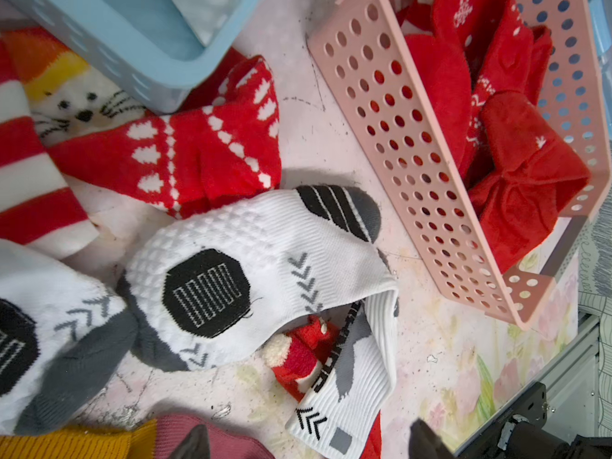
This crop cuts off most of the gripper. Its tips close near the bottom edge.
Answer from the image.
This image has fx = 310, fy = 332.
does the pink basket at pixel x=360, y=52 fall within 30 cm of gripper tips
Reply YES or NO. YES
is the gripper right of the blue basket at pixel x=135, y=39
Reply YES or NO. YES
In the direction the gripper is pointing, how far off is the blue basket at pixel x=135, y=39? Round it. 6 cm
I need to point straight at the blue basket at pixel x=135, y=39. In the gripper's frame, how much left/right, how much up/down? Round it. 6 cm to the left, 11 cm up
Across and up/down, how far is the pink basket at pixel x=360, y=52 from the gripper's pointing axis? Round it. 3 cm to the right, 11 cm up
